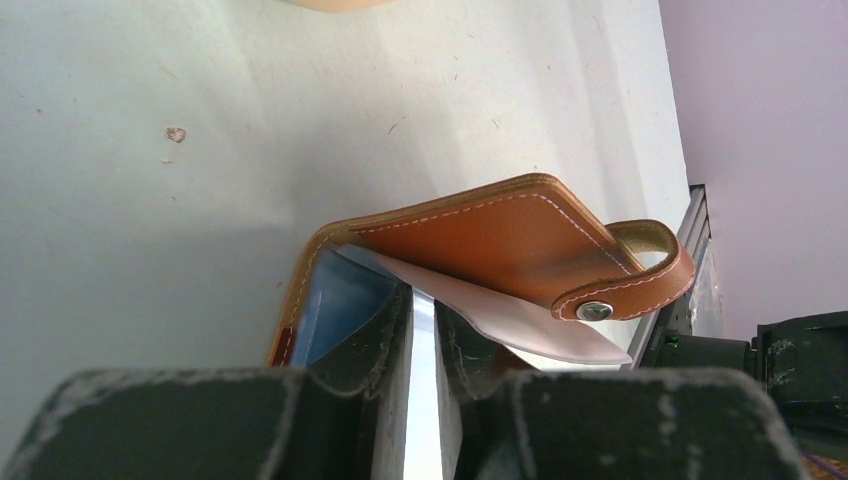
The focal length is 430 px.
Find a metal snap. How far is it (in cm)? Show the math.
Pixel: (596, 310)
Edge pixels: (576, 311), (612, 311)
Apparent size = 612 - 576 = 36 px
Physical size ≈ 1.0 cm
Depth = focal length × physical size / apparent size = 430 × 1.0 / 36 = 11.9 cm
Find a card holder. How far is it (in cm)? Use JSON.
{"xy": [507, 235], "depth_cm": 10.5}
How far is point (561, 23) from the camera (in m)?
0.270
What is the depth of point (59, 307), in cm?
8.6
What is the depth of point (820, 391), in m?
0.280
